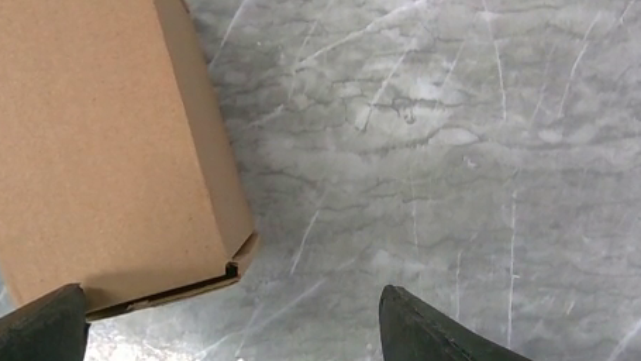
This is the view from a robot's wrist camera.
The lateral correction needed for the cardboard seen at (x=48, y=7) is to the left.
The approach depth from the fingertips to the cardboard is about 6 cm.
